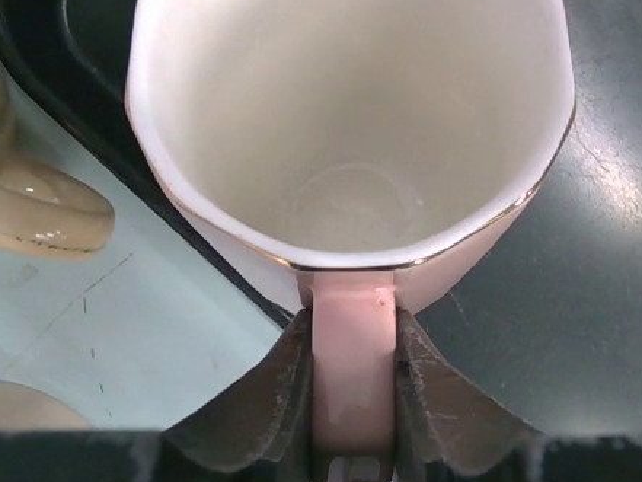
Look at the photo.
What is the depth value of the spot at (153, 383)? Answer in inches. 10.1 in
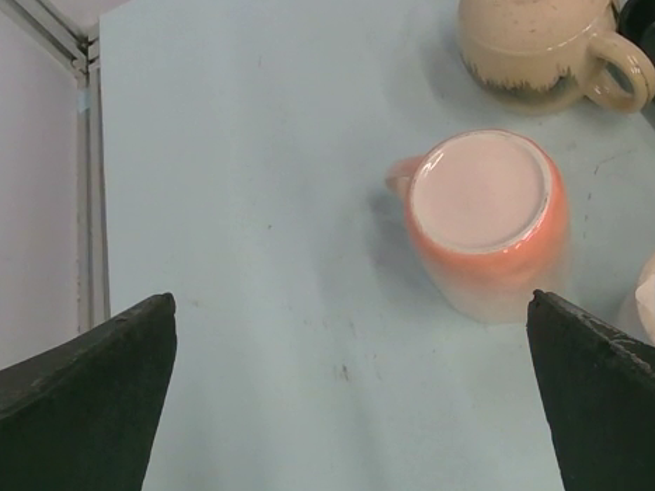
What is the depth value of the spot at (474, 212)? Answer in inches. 11.8 in
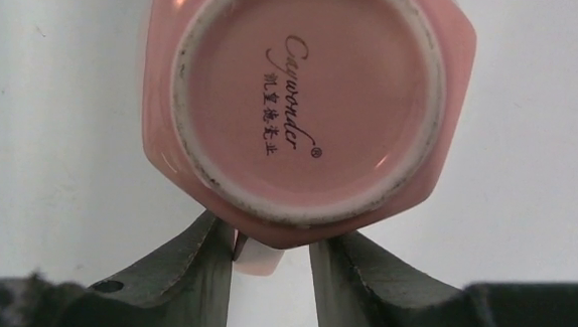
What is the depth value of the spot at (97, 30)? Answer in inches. 6.8 in
